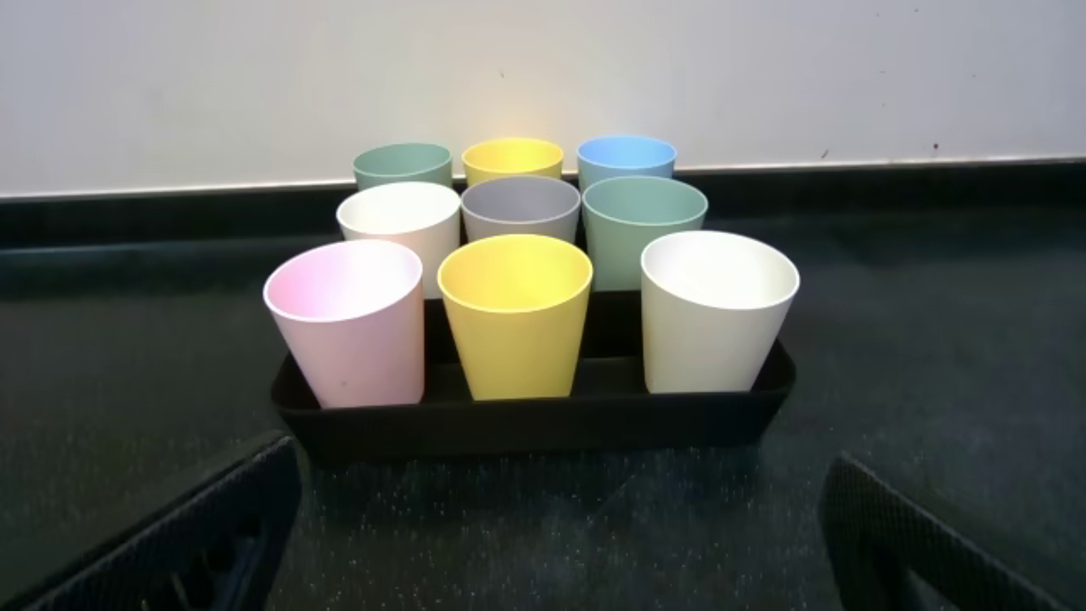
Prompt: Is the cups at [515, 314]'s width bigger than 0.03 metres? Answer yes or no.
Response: Yes.

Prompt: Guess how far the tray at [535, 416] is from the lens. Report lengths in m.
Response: It's about 0.27 metres away.

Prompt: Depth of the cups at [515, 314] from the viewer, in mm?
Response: 238 millimetres or so.

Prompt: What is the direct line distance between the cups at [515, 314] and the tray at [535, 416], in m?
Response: 0.06 metres

